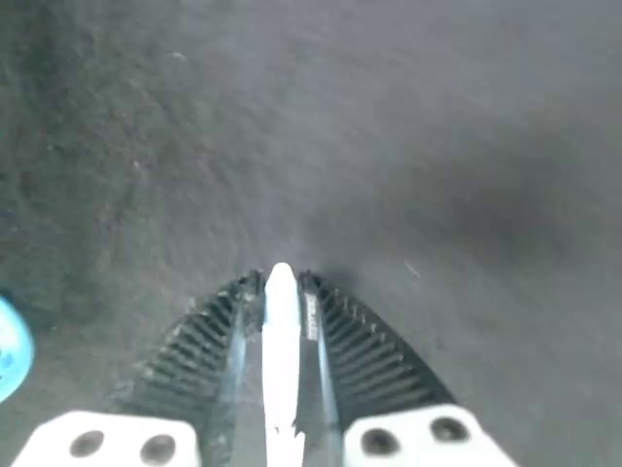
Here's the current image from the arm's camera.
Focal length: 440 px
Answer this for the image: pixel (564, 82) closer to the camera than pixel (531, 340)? yes
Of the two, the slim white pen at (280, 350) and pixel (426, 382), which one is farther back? the slim white pen at (280, 350)
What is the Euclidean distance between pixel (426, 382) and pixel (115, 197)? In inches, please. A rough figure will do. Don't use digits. four inches
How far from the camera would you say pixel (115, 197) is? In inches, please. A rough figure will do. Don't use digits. five inches
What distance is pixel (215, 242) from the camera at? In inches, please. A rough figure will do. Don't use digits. six inches
